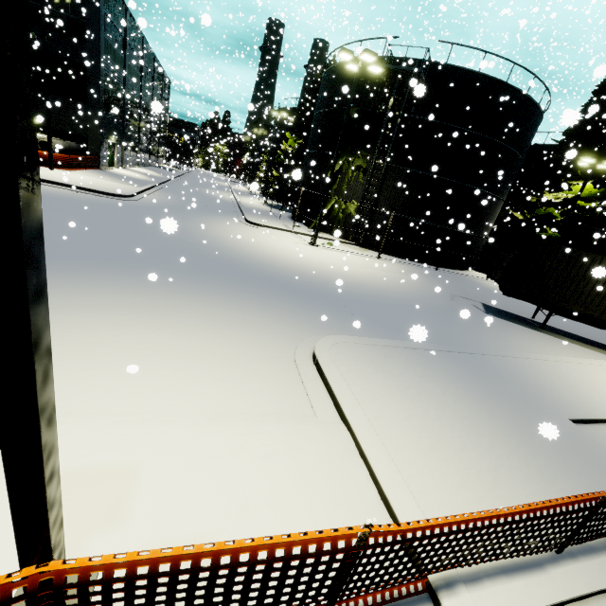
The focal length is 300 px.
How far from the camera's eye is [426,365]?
732 centimetres

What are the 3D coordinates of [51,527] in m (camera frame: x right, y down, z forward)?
(-1.58, 1.41, 1.90)

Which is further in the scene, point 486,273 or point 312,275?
point 486,273

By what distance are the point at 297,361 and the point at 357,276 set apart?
9296 millimetres

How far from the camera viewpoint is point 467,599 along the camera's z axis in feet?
9.50

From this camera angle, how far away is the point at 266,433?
4375 mm

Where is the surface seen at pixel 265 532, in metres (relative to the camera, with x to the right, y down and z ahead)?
(-0.39, 2.40, 3.17)

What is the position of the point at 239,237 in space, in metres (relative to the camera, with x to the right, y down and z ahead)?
(-2.23, -2.29, 10.55)

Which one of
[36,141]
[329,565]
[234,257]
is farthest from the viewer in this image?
[234,257]

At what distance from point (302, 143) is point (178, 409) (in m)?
36.0

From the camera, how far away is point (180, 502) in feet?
10.6

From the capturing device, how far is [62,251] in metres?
8.98

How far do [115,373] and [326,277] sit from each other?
9666 millimetres

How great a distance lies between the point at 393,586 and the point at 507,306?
1806cm

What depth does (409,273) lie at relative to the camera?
1917 cm

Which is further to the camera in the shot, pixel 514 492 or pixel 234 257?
pixel 234 257

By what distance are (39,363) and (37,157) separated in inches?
37.1

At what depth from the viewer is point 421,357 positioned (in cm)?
764

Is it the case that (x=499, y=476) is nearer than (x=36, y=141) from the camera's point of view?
No

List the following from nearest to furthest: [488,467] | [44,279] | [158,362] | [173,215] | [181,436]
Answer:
[44,279] < [181,436] < [488,467] < [158,362] < [173,215]

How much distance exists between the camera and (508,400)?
672 centimetres

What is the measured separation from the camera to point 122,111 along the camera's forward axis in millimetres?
33375

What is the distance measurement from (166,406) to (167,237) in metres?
10.5
